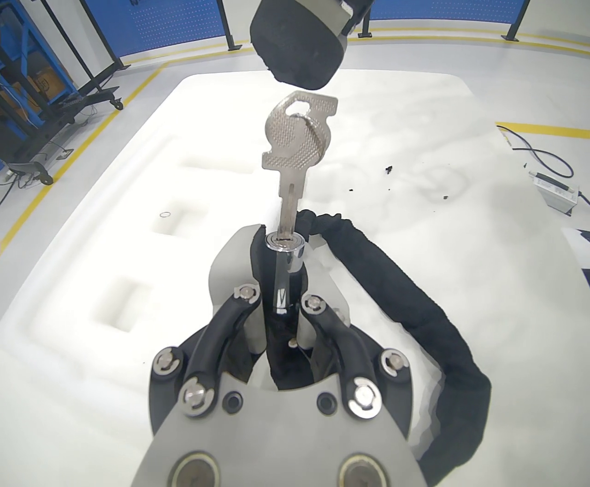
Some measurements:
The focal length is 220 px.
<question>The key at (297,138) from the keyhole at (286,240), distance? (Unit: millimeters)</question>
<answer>44 millimeters</answer>
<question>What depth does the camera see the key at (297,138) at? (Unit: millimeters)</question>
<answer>89 millimeters</answer>
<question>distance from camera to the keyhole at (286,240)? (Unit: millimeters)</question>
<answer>105 millimeters</answer>
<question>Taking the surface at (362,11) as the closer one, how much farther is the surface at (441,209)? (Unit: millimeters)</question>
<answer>167 millimeters</answer>
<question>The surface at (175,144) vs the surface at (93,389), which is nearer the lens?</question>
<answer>the surface at (93,389)</answer>
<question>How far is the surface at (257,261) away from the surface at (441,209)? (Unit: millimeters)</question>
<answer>243 millimeters</answer>
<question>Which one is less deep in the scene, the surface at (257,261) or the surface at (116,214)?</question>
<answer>the surface at (257,261)</answer>
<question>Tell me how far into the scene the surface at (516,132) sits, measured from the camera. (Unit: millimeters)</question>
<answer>1192 millimeters</answer>
